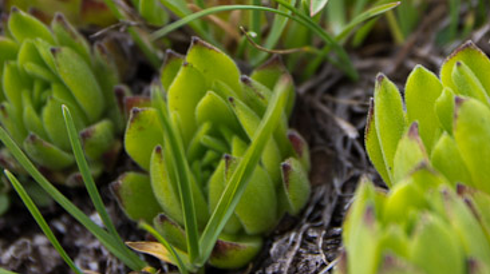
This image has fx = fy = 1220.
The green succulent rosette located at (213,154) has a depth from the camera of 15 cm.
